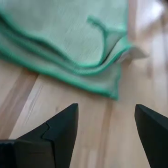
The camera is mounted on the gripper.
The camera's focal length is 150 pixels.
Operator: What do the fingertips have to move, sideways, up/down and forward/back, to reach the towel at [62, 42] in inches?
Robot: 2 inches left, 2 inches up, 4 inches forward
